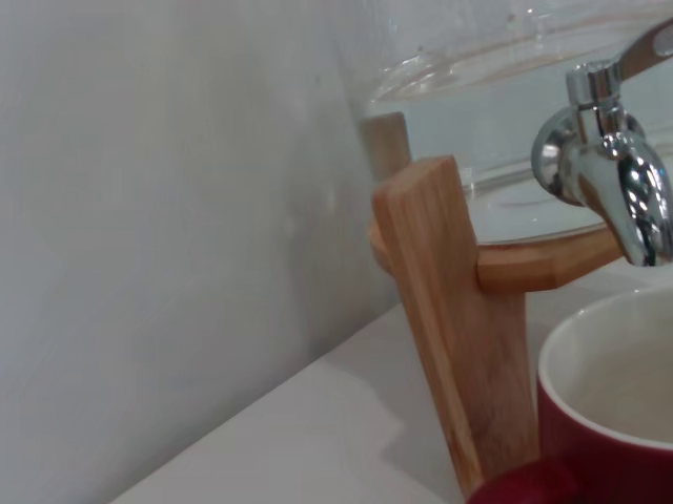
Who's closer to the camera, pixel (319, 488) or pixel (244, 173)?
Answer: Pixel (319, 488)
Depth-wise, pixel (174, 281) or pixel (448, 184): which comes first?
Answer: Pixel (448, 184)
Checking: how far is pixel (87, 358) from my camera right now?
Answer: 34.2cm
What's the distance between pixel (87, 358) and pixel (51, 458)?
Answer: 5.4cm
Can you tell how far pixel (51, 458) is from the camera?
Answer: 33.6cm
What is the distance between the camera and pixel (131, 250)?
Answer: 34.8cm
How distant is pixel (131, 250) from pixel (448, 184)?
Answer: 19.7cm
